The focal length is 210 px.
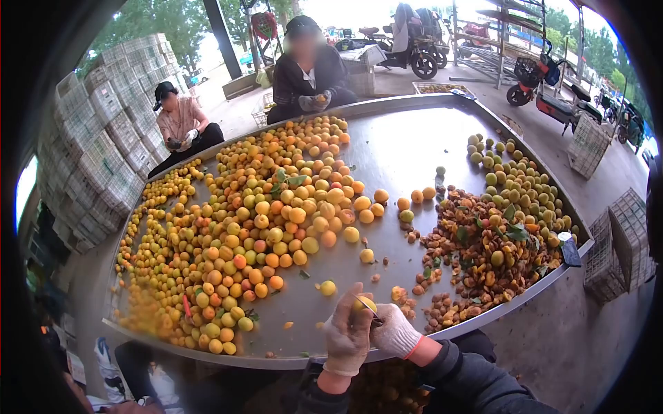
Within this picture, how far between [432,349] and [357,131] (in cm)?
88.0

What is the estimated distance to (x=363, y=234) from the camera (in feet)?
1.99

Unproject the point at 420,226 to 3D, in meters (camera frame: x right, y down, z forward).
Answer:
(0.226, 0.051, 0.575)

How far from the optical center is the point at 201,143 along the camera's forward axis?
1.33 metres

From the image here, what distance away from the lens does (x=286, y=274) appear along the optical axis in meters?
0.55

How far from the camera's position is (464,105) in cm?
96.2

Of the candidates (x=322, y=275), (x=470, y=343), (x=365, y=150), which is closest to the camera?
(x=470, y=343)

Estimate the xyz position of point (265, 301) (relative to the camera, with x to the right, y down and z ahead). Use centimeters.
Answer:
(-20.6, 25.0, 51.0)

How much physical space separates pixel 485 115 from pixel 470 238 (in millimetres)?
841

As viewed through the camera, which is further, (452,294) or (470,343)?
(452,294)

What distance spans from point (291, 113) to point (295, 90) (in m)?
0.16

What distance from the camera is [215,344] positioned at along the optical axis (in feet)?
1.28

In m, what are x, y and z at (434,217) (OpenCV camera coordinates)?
(0.276, 0.024, 0.588)

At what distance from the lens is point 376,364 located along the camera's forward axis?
1.724 feet

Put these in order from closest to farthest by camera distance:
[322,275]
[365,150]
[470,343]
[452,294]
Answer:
[470,343] < [452,294] < [322,275] < [365,150]

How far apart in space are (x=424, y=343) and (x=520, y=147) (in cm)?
93.4

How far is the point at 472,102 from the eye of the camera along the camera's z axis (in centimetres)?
93.6

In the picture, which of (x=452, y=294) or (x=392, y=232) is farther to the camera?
(x=392, y=232)

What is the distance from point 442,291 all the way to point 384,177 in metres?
0.43

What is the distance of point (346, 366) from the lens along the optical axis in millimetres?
243

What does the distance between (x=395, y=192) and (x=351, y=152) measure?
0.28 metres

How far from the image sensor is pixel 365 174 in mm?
747
